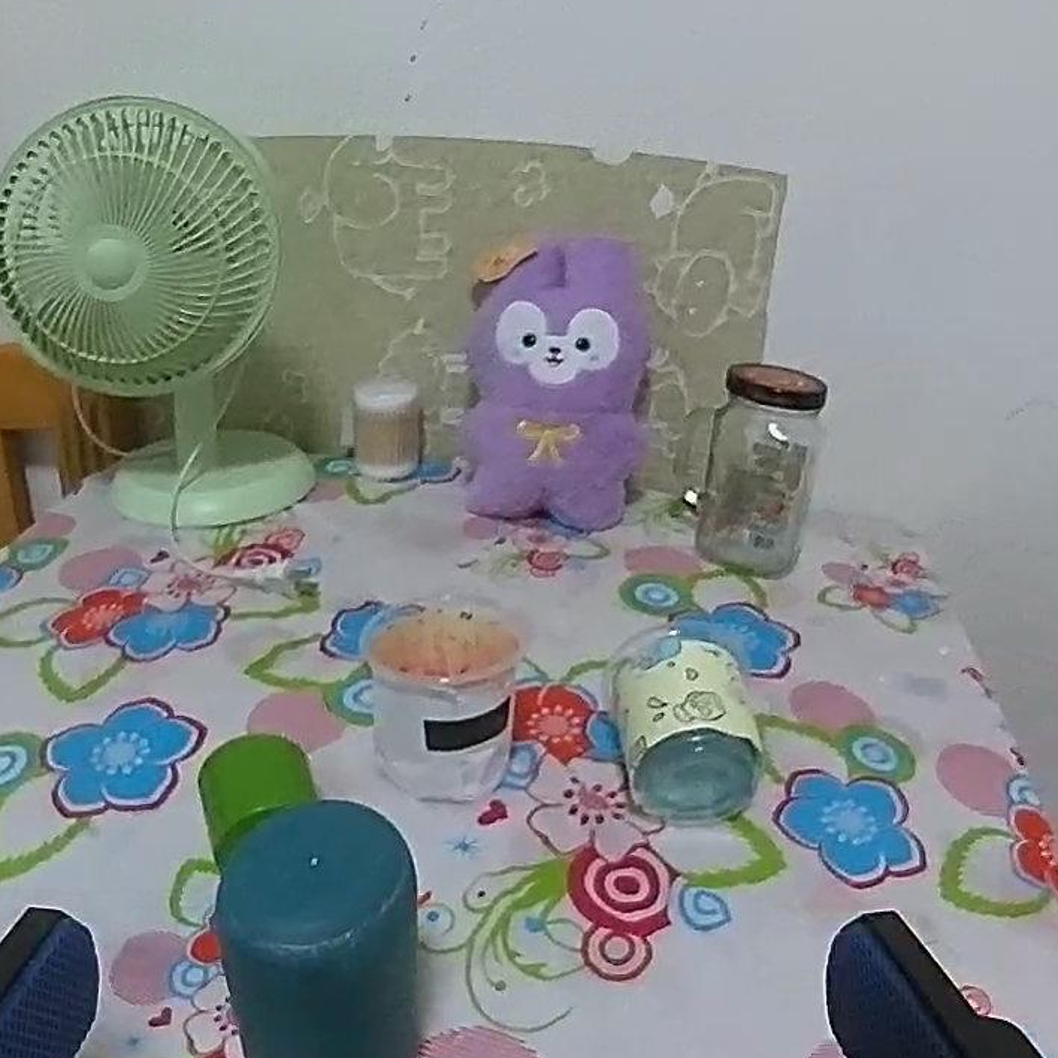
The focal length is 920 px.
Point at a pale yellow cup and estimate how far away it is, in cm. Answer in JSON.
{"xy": [685, 728], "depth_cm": 39.4}
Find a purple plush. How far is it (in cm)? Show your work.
Position in the image: (561, 399)
Edge pixels: (471, 375), (642, 384)
Span in pixels = √((642 − 471)² + (384 − 375)²) = 171 px
True span ≈ 13.1 cm
Distance from the camera = focal length × true span / span in pixels = 920 × 13.1 / 171 = 70.5 cm
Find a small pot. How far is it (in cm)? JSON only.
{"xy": [389, 425], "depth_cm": 74.8}
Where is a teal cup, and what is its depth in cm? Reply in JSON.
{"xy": [322, 967], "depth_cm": 23.2}
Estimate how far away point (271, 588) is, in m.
0.599
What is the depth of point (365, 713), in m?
0.492
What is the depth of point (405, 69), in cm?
62.6
